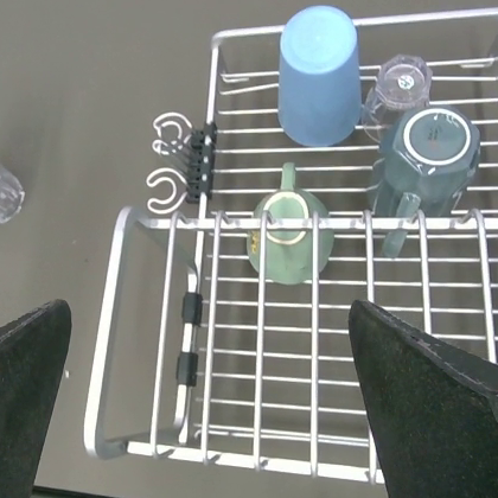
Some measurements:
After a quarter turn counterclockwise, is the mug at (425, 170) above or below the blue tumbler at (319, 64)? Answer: above
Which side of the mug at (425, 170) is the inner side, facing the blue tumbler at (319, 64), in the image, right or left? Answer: left
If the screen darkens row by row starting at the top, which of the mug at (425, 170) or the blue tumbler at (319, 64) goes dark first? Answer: the blue tumbler
